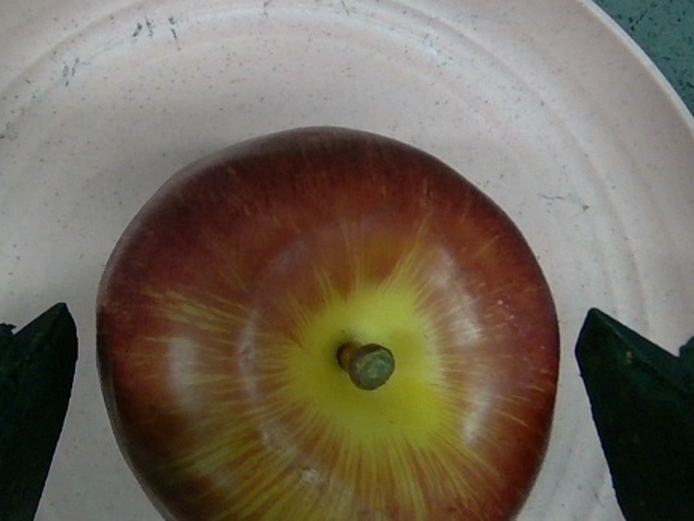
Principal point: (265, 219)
**Estimate the offset from the camera to the apple in cm, expressed along x right, y down, z forward.**
[0.9, 1.3, 8.1]

